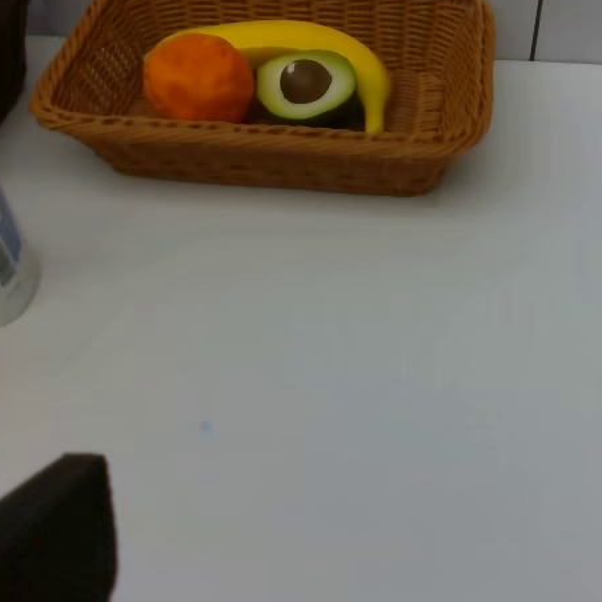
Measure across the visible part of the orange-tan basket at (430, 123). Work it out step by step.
True span ≈ 30.0 cm
Edge pixels: (44, 72), (491, 95)
Apparent span = √((491 − 44)² + (95 − 72)²) = 448 px
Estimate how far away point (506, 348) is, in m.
0.472
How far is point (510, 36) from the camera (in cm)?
66.8
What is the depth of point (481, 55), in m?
0.569
